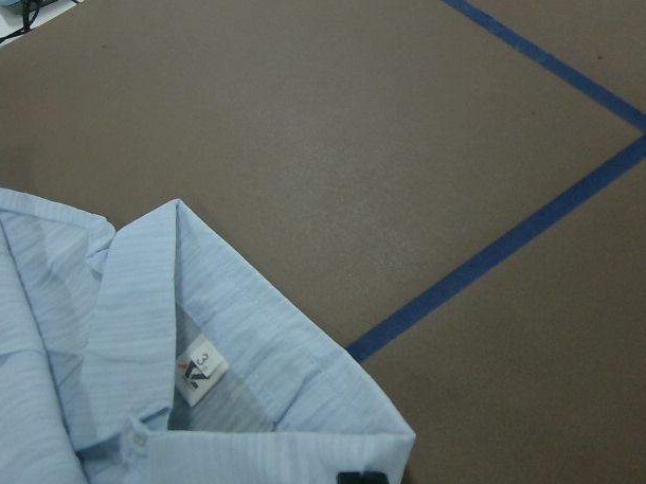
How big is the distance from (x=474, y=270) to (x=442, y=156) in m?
0.07

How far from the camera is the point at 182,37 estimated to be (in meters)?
0.37

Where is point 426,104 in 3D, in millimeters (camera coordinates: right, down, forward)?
(62, -82, 291)

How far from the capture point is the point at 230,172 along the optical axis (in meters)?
0.30

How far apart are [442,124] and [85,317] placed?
0.23 meters

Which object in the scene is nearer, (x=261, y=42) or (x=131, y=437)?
(x=131, y=437)

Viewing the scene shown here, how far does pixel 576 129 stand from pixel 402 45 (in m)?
0.12

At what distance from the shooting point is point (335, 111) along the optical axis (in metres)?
0.30

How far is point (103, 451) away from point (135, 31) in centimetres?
31.9

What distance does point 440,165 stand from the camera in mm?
268

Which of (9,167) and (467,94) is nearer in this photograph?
(467,94)

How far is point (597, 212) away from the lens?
0.773 feet

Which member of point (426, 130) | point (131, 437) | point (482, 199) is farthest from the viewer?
point (426, 130)

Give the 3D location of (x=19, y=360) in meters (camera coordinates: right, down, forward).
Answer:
(-0.161, 0.063, 0.258)

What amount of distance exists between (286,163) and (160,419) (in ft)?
0.51

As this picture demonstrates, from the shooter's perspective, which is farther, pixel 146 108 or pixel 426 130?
pixel 146 108

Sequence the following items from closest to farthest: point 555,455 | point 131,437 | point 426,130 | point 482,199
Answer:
point 555,455, point 131,437, point 482,199, point 426,130

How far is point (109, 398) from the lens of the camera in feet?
0.78

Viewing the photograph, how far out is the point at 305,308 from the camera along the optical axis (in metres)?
0.24

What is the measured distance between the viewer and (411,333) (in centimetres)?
22.5

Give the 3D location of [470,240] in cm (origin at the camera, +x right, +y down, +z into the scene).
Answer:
(7.3, -0.1, 24.2)

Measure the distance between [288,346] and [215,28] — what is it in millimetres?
263

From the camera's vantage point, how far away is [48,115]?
0.36 meters
